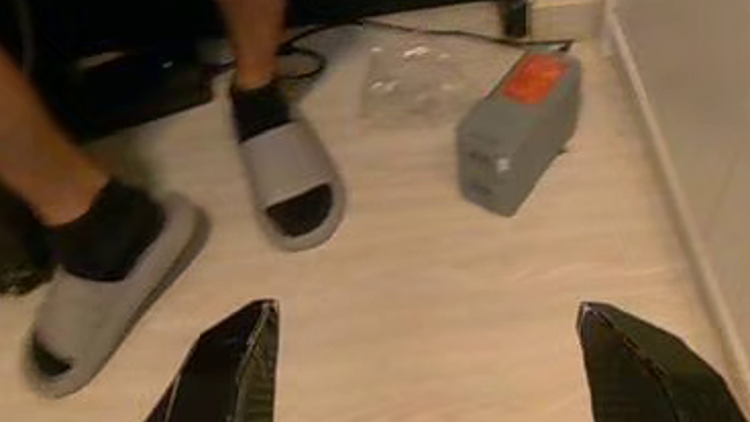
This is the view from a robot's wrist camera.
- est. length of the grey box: 0.20 m
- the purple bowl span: no purple bowl in this image
